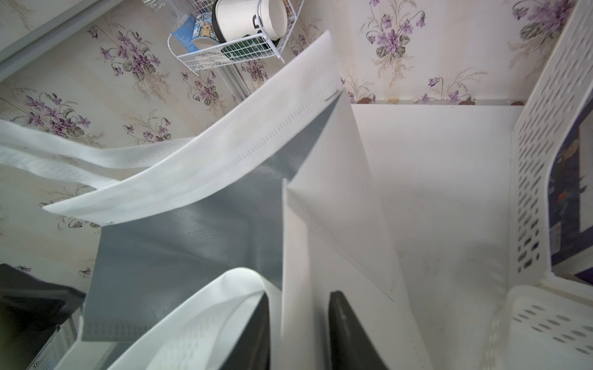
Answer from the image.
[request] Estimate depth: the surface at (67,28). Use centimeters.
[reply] 41.7
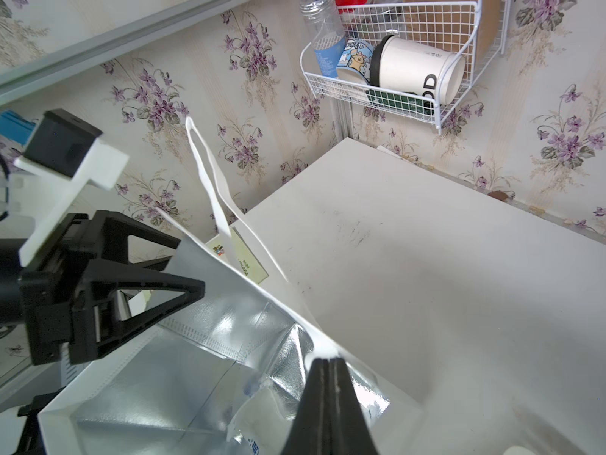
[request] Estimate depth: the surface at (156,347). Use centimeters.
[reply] 24.7
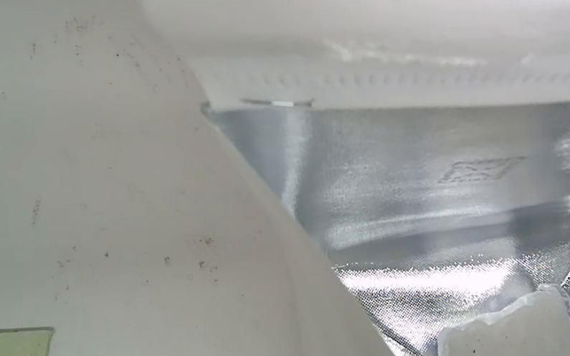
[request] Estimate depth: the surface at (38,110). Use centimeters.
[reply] 37.7
